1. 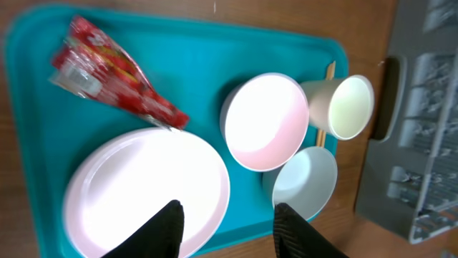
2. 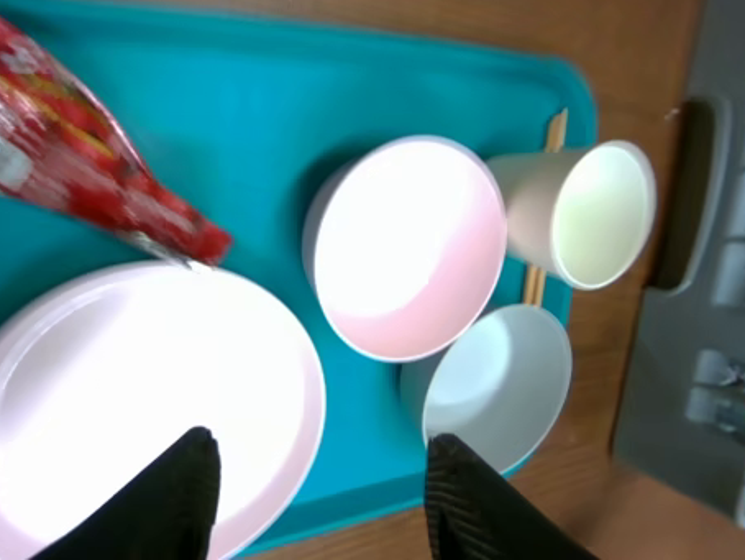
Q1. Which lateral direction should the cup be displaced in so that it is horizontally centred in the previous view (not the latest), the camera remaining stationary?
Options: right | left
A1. left

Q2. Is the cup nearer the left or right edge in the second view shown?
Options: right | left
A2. right

